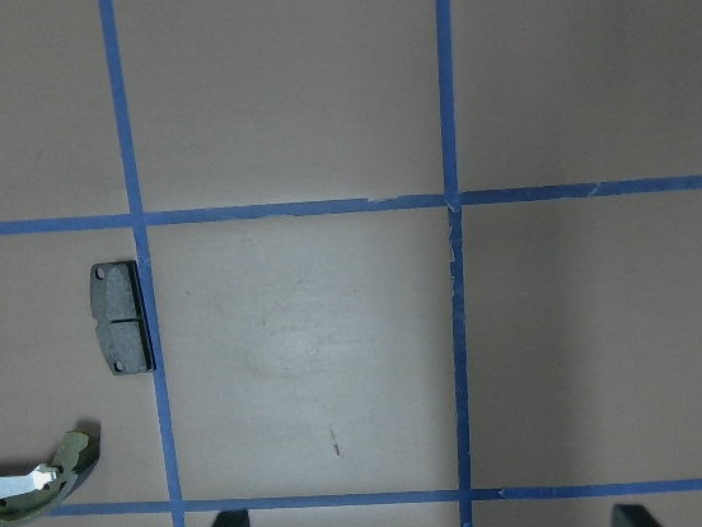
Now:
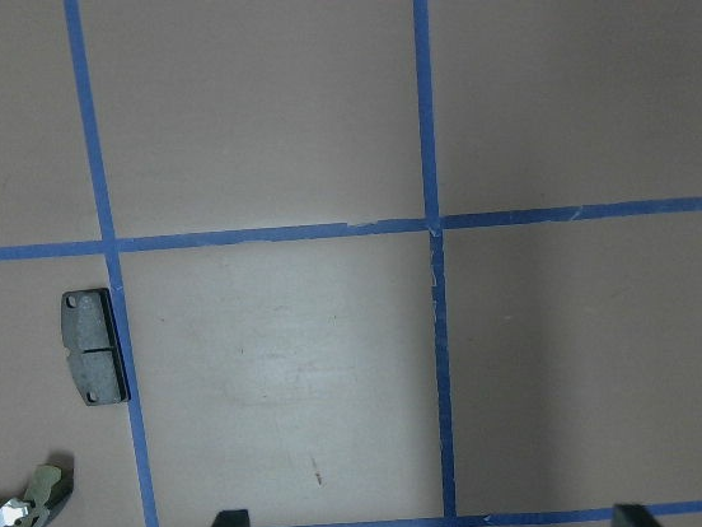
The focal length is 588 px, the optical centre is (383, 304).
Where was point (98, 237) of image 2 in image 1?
[126, 210]
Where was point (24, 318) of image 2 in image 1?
[55, 289]
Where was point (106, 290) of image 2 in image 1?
[133, 263]
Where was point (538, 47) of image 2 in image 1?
[558, 25]
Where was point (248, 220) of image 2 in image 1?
[271, 195]
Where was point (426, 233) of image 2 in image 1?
[445, 209]
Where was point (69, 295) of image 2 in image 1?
[98, 267]
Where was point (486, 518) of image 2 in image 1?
[500, 491]
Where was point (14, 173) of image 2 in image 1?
[47, 148]
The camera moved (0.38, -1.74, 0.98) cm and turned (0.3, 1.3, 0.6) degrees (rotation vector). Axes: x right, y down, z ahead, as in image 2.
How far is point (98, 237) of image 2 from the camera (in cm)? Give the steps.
In image 1: (126, 210)
Lens distortion: small
Corrected for the turn = (126, 210) rotated by (-0.3, -1.3, -0.6) degrees = (109, 215)
Shift in y = 215 - 237 = -22 px
Pixels from centre = 215 - 304 = -89 px
Depth = (focal length · move down - pixels from centre · move ahead) / shift = (588 · (-1.74) - (-89) · 0.98) / (-22) = (-1023.12 - (-87.22)) / (-22) = -935.9 / (-22) = 42.5 cm
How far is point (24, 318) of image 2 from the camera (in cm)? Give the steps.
In image 1: (55, 289)
Lens distortion: small
Corrected for the turn = (55, 289) rotated by (-0.3, -1.3, -0.6) degrees = (37, 295)
Shift in y = 295 - 318 = -23 px
Pixels from centre = 295 - 304 = -9 px
Depth = (focal length · move down - pixels from centre · move ahead) / shift = (588 · (-1.74) - (-9) · 0.98) / (-23) = (-1023.12 - (-8.82)) / (-23) = -1014.3 / (-23) = 44.1 cm
